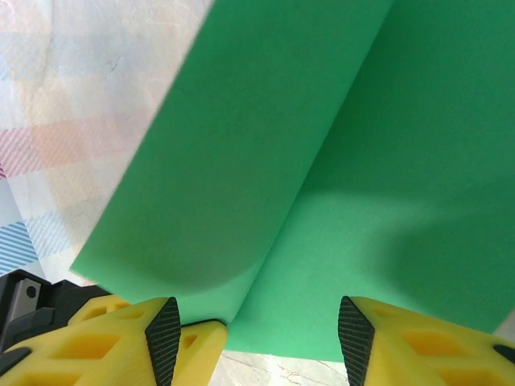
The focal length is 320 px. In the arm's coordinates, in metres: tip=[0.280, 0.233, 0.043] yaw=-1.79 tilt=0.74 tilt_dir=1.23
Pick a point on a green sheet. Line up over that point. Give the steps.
Green sheet: at (401, 216)
Going straight down, the gripper lands at: (317, 266)
Offset right in the image: about 0.025 m
Offset up in the image: about 0.027 m
Image right, in the arm's axes = (cos(yaw), sin(yaw)) = (cos(-1.79), sin(-1.79)) = (-0.217, -0.976)
Image up, in the arm's axes = (-sin(yaw), cos(yaw)) = (0.976, -0.217)
Move = offset right * image right + offset up * image up = 0.025 * (-0.217, -0.976) + 0.027 * (0.976, -0.217) = (0.021, -0.030) m
Target = tip + move = (0.280, 0.233) + (0.021, -0.030) = (0.301, 0.203) m
Distance to move = sqrt(0.021^2 + (-0.030)^2) = 0.037 m
Already lined up (within 0.02 m)? 0.037 >= 0.02, so no
